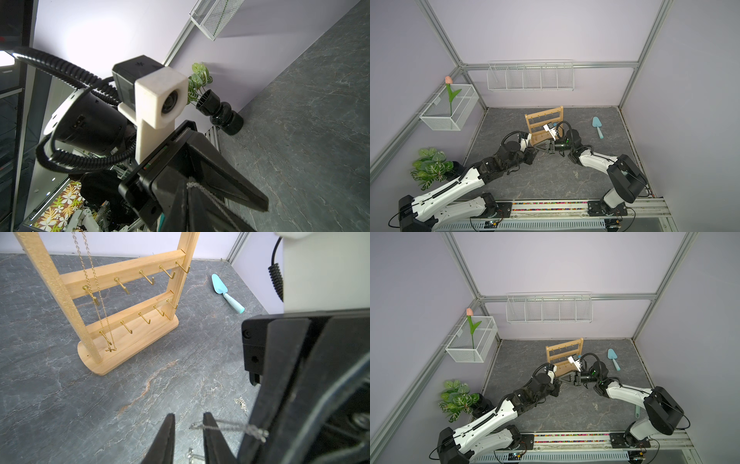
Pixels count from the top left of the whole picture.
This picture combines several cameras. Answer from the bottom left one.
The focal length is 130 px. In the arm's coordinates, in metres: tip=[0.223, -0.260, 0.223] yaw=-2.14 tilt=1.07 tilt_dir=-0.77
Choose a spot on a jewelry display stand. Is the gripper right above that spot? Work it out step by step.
Jewelry display stand: at (128, 344)
Going straight down, the gripper lands at: (152, 429)
Error right in the image ≈ -0.081 m
Error up in the image ≈ 0.163 m
Image right, in the arm's axes = (cos(yaw), sin(yaw)) = (cos(-2.14), sin(-2.14)) = (-0.539, -0.842)
Image up, in the arm's axes = (-sin(yaw), cos(yaw)) = (0.842, -0.539)
Move = error right × image right + error up × image up = -0.081 × (-0.539, -0.842) + 0.163 × (0.842, -0.539) = (0.181, -0.020) m
New position = tip + move = (0.223, -0.260) + (0.181, -0.020) = (0.404, -0.280) m
Distance to move = √(0.181² + (-0.020)²) = 0.182 m
Lined up (within 0.02 m)? 0.182 ≥ 0.02, so no
